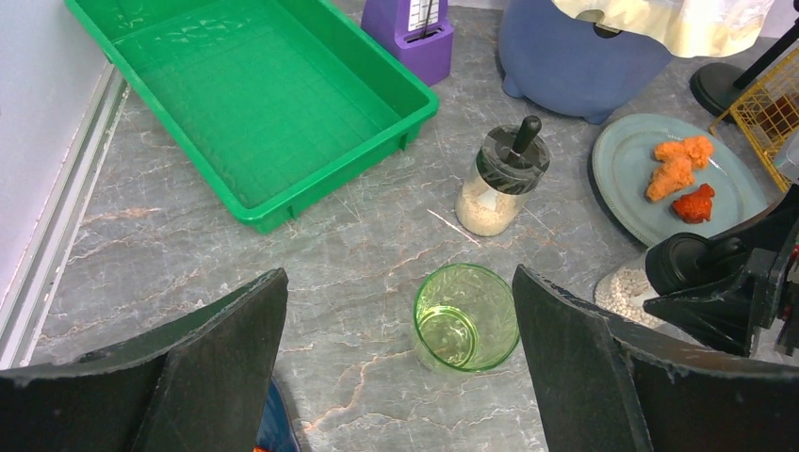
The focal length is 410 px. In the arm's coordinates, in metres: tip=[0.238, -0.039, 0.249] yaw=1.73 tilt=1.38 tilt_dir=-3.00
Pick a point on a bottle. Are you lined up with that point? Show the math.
Bottle: pixel (512, 160)
Going straight down, the gripper lands at: (371, 380)
Error right in the image ≈ 0.111 m
Error up in the image ≈ 0.166 m
Image right, in the arm's axes = (cos(yaw), sin(yaw)) = (cos(1.73), sin(1.73)) = (-0.159, 0.987)
Image up, in the arm's axes = (-sin(yaw), cos(yaw)) = (-0.987, -0.159)
Move = error right × image right + error up × image up = 0.111 × (-0.159, 0.987) + 0.166 × (-0.987, -0.159) = (-0.181, 0.083) m
Target = tip + move = (0.238, -0.039) + (-0.181, 0.083) = (0.057, 0.044) m
Distance to move = √((-0.181)² + 0.083²) = 0.199 m
Lined up (within 0.02 m)? 0.199 ≥ 0.02, so no
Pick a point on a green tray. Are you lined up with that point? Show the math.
Green tray: pixel (286, 104)
Going straight down, the gripper lands at: (371, 380)
Error right in the image ≈ -0.113 m
Error up in the image ≈ 0.311 m
Image right, in the arm's axes = (cos(yaw), sin(yaw)) = (cos(1.73), sin(1.73)) = (-0.159, 0.987)
Image up, in the arm's axes = (-sin(yaw), cos(yaw)) = (-0.987, -0.159)
Move = error right × image right + error up × image up = -0.113 × (-0.159, 0.987) + 0.311 × (-0.987, -0.159) = (-0.289, -0.161) m
Target = tip + move = (0.238, -0.039) + (-0.289, -0.161) = (-0.051, -0.200) m
Distance to move = √((-0.289)² + (-0.161)²) = 0.331 m
Lined up (within 0.02 m)? 0.331 ≥ 0.02, so no
